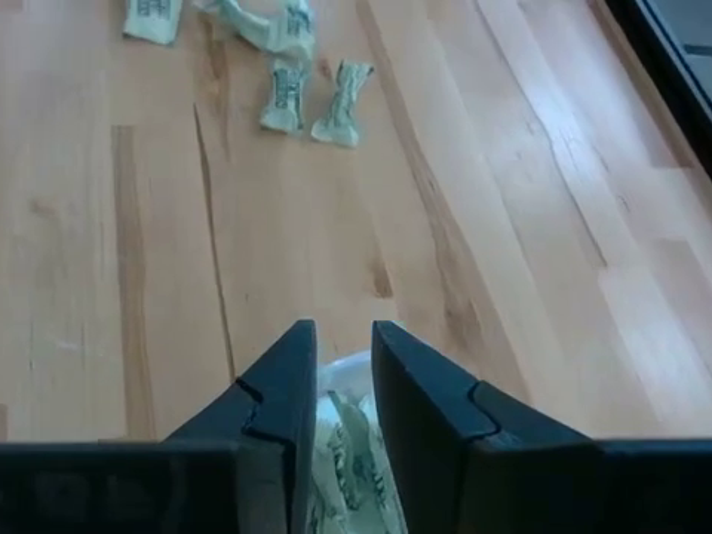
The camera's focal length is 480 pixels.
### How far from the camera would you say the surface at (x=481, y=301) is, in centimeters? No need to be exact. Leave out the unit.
27

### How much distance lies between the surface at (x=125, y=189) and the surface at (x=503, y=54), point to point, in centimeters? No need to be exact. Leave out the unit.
28

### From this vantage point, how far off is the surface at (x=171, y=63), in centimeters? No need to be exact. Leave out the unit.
27

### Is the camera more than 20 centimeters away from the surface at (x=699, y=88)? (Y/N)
Y

